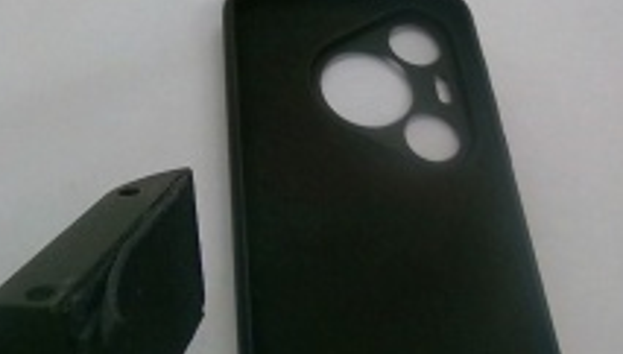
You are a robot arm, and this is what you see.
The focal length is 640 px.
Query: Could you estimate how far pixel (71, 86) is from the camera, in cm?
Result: approximately 18.6 cm
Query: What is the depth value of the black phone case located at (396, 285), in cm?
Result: approximately 16.5 cm
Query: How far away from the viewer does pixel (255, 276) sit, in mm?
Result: approximately 162 mm
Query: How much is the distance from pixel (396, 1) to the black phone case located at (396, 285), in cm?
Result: approximately 10.1 cm
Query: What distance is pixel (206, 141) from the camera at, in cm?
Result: approximately 18.2 cm
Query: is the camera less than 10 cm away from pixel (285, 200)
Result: no
